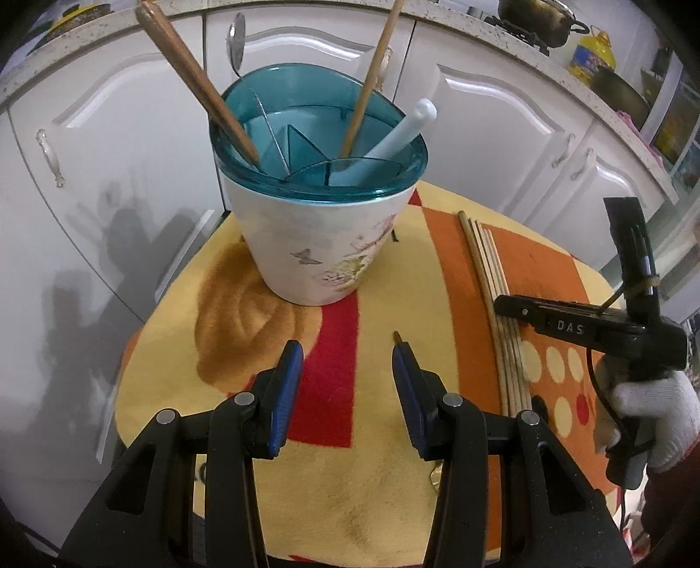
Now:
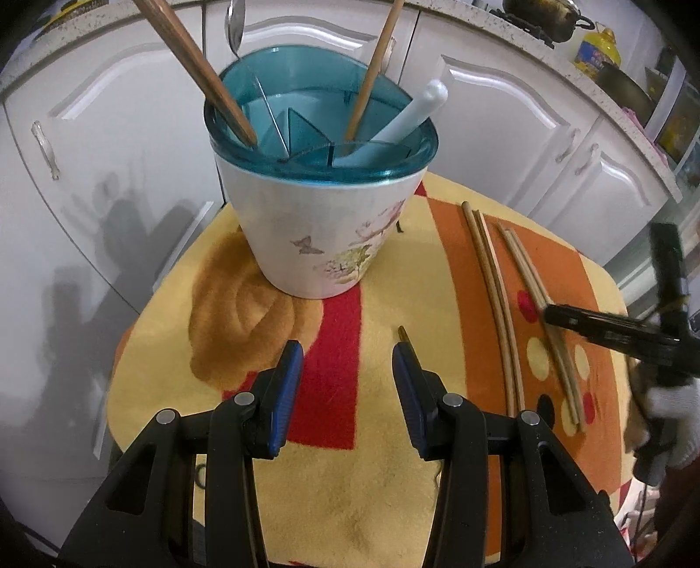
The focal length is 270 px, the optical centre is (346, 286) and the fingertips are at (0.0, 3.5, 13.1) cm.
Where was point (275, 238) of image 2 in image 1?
[276, 250]
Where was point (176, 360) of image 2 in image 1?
[183, 364]
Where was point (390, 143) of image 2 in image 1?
[383, 160]
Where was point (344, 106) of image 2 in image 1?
[341, 122]
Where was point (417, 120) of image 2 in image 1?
[408, 137]
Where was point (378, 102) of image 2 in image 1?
[373, 119]
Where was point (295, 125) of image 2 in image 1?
[294, 142]
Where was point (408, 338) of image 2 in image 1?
[404, 342]
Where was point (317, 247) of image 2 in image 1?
[315, 258]
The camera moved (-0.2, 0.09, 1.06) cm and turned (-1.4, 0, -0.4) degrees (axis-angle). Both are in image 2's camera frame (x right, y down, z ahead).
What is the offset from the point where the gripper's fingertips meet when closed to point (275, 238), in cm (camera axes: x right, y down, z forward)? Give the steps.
In image 1: (276, 250)
Lens distortion: small
Corrected for the turn = (276, 250) rotated by (1.4, 0, 0.4) degrees = (276, 243)
Shift in y = 243 − 238 = 5 px, too small to triangulate
Depth by eye ≈ 13.0 cm
Right of the camera = (x − centre x) × depth ÷ focal length = (275 − 346) × 13.0 ÷ 270 = -3.4 cm
Down from the camera = (y − centre y) × depth ÷ focal length = (238 − 286) × 13.0 ÷ 270 = -2.3 cm
Offset = (right, down, depth) − fingertips = (-3.4, -2.3, 13.0) − (0.0, 3.5, 13.1) = (-3.4, -5.8, -0.1) cm
Would closing now pinch that exact spot? no
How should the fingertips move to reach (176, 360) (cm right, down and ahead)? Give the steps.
In image 1: (183, 364)
Lens distortion: too large to triangulate
Depth by eye ≈ 15.2 cm
Right of the camera ≈ -11.5 cm
Down from the camera ≈ 5.0 cm
Offset = (right, down, depth) − fingertips = (-11.5, 5.0, 15.2) − (0.0, 3.5, 13.1) = (-11.5, 1.5, 2.1) cm
Would closing now pinch that exact spot? no
